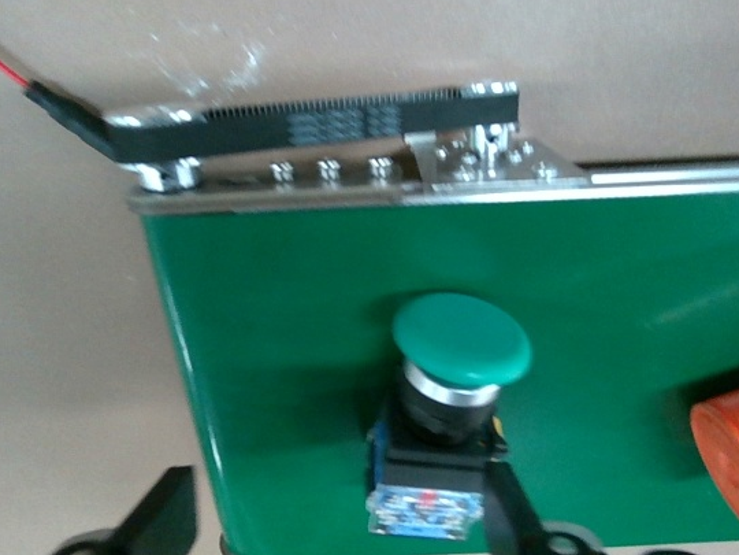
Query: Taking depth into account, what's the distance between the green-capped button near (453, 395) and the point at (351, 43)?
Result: 5 inches
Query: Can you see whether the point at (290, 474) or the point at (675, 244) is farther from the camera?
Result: the point at (290, 474)
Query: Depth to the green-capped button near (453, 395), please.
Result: 6 inches
